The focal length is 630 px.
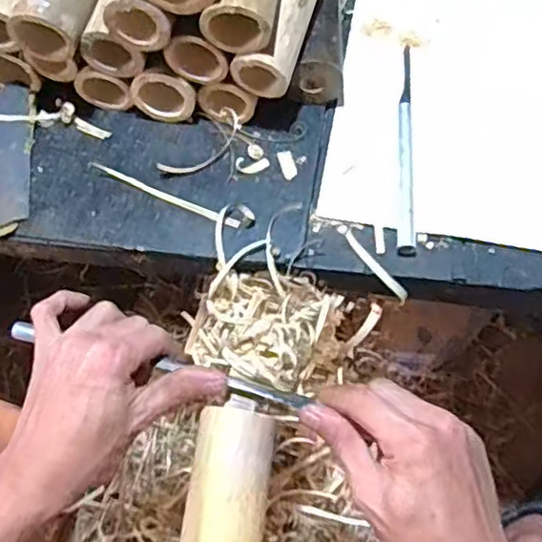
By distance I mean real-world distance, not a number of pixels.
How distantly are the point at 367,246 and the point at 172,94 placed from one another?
0.622 ft

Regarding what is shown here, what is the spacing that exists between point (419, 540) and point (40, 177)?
1.197ft

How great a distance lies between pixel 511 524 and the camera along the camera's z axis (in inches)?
33.80

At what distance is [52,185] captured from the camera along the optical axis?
1.606ft

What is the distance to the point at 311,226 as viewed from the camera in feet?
1.53

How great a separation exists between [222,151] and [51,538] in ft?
2.36

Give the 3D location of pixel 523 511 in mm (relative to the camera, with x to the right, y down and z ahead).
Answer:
(318, 300, 872)

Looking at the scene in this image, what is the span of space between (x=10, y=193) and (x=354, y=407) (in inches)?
11.94

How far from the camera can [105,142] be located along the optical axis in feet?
1.66

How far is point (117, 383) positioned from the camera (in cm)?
39.7

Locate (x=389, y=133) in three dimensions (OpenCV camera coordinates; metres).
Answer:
(0.094, -0.110, 0.499)

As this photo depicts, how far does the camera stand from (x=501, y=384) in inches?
39.07

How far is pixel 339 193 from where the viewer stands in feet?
1.56

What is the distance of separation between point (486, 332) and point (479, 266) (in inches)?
22.87

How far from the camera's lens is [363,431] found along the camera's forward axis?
1.332 ft

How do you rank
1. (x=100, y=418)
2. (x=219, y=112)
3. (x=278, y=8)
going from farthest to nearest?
(x=219, y=112), (x=278, y=8), (x=100, y=418)

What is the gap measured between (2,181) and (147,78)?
0.14 meters

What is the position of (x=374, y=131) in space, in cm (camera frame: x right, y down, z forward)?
(8.2, -11.3, 50.3)

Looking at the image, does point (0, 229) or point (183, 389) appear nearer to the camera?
point (183, 389)

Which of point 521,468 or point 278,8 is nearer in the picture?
point 278,8

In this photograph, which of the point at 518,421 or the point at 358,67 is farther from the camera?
the point at 518,421

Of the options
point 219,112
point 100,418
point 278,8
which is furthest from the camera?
point 219,112

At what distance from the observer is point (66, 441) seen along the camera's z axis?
0.39 m
